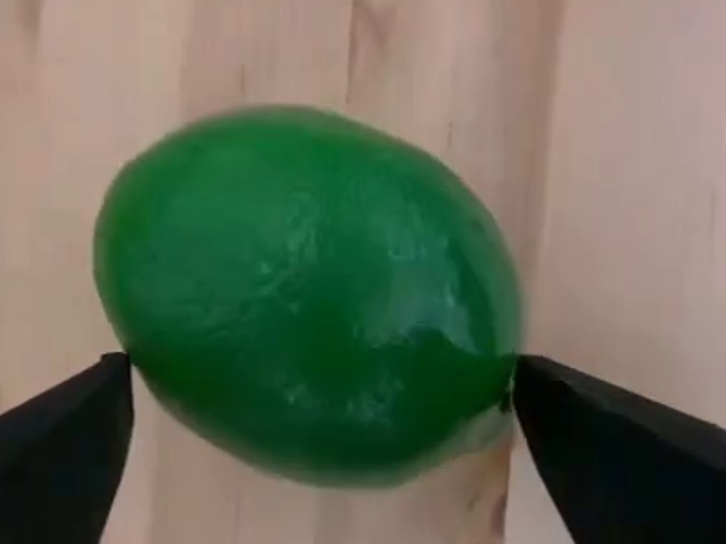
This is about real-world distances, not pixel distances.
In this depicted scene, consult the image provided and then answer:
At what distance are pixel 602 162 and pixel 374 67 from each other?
5.8 cm

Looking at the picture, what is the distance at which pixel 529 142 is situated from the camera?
5.64 inches

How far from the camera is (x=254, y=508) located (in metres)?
0.15

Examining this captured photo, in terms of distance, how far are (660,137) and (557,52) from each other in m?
0.03

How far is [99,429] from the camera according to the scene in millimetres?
83

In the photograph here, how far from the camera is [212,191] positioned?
8.9 cm

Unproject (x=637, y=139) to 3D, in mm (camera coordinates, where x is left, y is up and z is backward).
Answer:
(-61, 30, -141)

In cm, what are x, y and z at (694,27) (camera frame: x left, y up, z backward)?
(-7.3, 5.4, -14.1)

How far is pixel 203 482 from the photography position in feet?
0.48

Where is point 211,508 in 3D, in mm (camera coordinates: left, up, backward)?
(40, -62, -147)

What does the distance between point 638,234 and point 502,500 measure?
6.8 cm

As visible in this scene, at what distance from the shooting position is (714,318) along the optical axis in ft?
0.45

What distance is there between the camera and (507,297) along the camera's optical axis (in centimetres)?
10.0

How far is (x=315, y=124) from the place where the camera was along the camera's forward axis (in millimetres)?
97

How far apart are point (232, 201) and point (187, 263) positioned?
12 millimetres

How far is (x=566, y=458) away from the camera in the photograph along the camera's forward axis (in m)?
0.10

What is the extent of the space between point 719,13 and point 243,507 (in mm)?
160

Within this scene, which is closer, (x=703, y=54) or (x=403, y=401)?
(x=403, y=401)

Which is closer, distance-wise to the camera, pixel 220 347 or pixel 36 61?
pixel 220 347

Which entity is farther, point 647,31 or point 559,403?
point 647,31

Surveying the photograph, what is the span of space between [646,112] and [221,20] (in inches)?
4.17
